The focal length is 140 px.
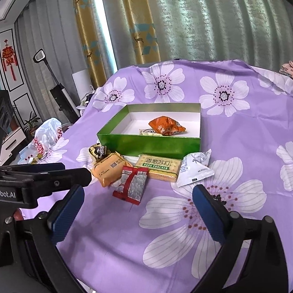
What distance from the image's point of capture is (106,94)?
748mm

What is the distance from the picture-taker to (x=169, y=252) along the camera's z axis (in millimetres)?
163

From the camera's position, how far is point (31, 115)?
1.73 meters

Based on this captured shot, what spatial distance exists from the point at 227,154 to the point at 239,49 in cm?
92.2

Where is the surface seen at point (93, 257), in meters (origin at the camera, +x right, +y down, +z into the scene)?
(-0.084, 0.184, 0.160)

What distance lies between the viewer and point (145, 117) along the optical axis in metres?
0.51

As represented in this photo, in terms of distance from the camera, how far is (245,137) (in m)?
0.34

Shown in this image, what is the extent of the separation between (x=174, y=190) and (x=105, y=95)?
68.8cm

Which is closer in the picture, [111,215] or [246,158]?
[111,215]

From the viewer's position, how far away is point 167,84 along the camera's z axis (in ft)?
2.00

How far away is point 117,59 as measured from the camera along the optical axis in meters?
1.00

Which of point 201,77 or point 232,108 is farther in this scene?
point 201,77

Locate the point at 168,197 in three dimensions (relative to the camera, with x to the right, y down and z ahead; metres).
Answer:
(0.042, 0.096, 0.250)

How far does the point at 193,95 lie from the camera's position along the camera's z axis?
1.868ft

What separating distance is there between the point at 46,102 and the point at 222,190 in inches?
93.85

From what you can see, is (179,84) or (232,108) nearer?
(232,108)

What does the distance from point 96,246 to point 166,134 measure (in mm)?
326
